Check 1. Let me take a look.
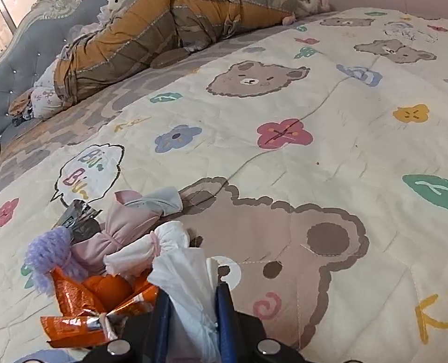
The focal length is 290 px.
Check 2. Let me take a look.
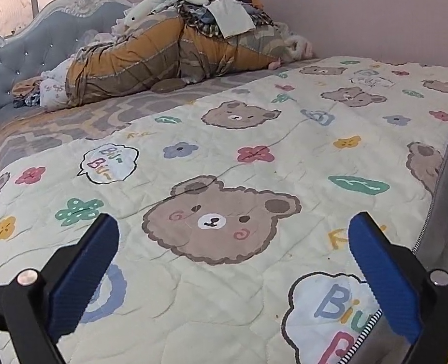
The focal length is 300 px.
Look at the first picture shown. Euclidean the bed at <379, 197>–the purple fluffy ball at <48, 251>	0.33 m.
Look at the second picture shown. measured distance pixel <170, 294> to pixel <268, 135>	0.47 m.
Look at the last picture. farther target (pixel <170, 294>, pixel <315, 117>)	Pixel <315, 117>.
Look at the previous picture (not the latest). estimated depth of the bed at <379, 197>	0.25 m.
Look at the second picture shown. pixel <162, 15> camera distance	1.32 m.
